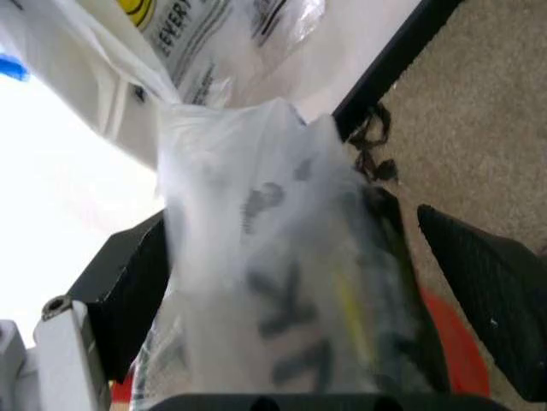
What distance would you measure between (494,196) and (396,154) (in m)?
0.128

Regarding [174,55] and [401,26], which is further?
[401,26]

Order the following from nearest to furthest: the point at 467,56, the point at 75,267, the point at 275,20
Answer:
the point at 275,20, the point at 467,56, the point at 75,267

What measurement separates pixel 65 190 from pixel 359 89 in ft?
1.539

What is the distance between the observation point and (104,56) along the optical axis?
0.227m

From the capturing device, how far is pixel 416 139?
1.253 feet

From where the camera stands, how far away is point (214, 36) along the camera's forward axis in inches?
12.04

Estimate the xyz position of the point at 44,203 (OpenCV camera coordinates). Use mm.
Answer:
(-358, -6, 434)

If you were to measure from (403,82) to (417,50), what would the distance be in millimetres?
36

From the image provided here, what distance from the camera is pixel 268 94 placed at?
40.1cm

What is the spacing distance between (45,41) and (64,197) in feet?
0.802

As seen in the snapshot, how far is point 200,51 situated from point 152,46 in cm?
5.2

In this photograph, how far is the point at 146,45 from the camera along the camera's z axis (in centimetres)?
24.2

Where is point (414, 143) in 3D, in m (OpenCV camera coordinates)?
(0.200, -0.067, 0.383)

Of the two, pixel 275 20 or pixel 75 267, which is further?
pixel 75 267

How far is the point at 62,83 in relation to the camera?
0.264 meters

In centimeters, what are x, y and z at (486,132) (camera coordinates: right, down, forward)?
(25.1, -6.6, 31.9)

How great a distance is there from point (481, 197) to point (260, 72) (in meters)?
0.277

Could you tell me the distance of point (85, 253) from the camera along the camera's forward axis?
513mm

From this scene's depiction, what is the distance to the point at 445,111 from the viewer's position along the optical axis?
0.360m

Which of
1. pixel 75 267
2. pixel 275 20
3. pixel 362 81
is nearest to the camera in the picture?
pixel 275 20

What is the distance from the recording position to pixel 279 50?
0.318 m

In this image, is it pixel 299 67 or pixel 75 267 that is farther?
pixel 75 267
